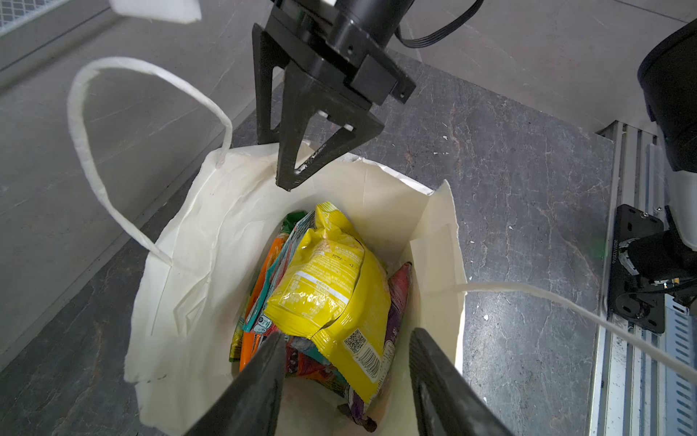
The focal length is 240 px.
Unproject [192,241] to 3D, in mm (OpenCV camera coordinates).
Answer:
(-116, 24, 182)

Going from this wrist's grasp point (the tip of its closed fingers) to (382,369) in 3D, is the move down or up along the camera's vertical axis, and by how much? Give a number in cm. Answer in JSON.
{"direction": "down", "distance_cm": 8.8}

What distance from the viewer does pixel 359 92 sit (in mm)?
133

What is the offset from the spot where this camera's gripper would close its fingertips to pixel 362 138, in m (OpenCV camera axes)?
(0.009, -0.092, 0.060)

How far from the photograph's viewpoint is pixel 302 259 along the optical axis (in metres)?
0.219

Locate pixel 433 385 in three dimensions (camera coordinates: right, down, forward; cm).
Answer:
(2.6, 5.0, 7.3)

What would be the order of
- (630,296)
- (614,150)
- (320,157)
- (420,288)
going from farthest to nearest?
(614,150) → (630,296) → (420,288) → (320,157)

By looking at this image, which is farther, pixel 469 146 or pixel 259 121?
pixel 469 146

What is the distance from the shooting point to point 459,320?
5.40 inches

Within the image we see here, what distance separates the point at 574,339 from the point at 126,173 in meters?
0.729

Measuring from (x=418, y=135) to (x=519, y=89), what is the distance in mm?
309

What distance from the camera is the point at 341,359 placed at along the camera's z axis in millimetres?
197

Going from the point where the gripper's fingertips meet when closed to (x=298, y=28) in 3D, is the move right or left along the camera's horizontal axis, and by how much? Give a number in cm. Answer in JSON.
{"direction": "left", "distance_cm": 2.7}

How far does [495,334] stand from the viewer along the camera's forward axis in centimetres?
36.3

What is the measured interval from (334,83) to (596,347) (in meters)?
0.510

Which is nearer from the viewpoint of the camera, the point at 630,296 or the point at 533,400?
the point at 533,400

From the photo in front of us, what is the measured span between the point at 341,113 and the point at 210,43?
41.7 cm

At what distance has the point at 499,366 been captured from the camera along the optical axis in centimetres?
34.7

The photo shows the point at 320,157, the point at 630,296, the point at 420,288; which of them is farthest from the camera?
the point at 630,296

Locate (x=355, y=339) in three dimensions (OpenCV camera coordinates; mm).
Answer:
(6, 103, 204)

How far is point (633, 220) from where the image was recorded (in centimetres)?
43.4

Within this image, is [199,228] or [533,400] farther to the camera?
[533,400]

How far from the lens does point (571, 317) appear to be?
37.7cm

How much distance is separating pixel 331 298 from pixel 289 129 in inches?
4.98

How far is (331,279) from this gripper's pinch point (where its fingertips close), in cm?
11.2

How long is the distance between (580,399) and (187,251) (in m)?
0.511

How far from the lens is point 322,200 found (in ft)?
0.858
